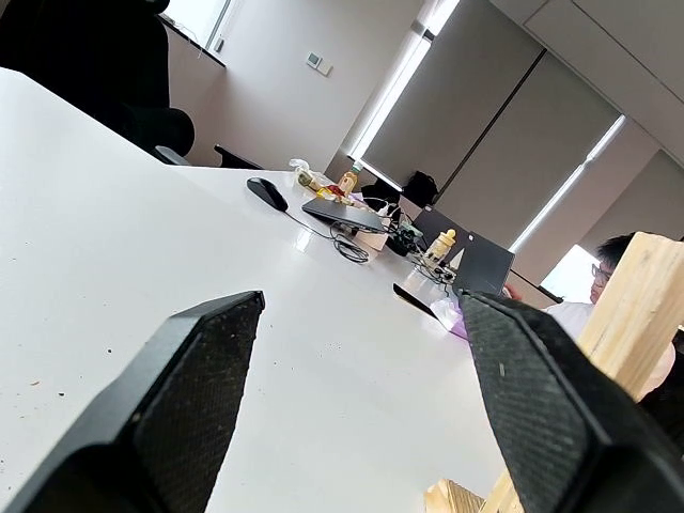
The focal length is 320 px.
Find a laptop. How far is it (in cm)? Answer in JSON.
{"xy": [324, 208], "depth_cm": 94.1}
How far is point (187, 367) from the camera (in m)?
0.062
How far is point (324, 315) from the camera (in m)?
0.410
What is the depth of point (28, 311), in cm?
18.5
